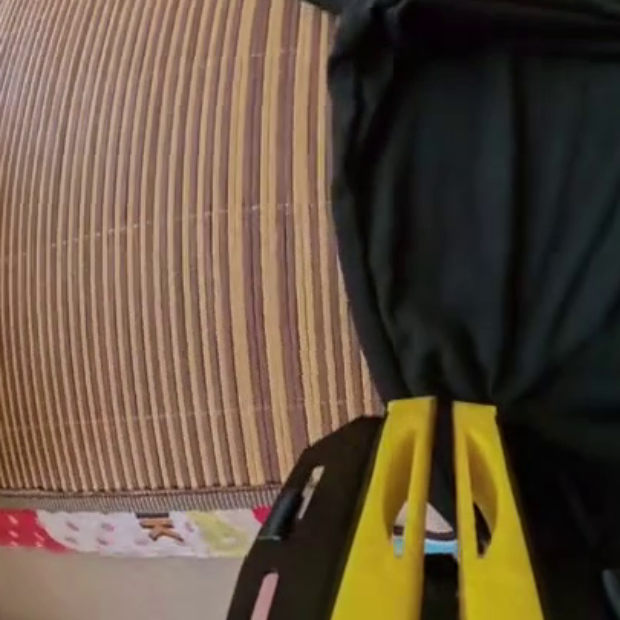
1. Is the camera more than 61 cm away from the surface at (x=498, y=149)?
No
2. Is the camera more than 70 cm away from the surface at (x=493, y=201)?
No
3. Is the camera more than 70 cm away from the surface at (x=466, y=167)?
No
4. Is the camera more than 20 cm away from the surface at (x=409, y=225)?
Yes
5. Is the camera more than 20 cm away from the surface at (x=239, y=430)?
Yes
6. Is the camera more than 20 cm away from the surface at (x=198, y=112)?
Yes
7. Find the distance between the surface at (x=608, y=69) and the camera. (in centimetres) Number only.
25.3
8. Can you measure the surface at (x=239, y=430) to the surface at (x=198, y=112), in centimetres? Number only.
22.9
